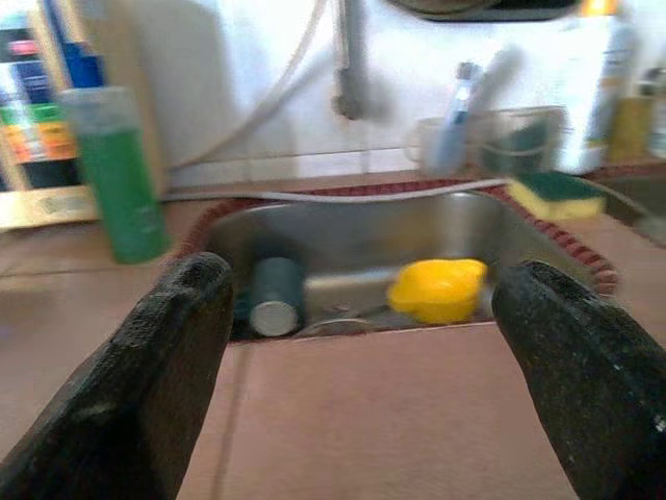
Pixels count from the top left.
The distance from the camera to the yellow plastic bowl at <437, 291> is 553 mm.
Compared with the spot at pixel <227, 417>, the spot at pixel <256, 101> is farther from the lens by 369 mm.
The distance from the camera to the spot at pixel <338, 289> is 642 mm.
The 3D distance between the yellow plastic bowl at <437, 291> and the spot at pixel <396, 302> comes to 64 mm.
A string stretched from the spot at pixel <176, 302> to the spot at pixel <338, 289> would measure 570 mm.
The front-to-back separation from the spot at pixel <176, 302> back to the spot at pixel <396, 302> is 451 mm.
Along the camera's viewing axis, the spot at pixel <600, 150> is 600 mm out.
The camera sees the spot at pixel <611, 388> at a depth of 65 mm.
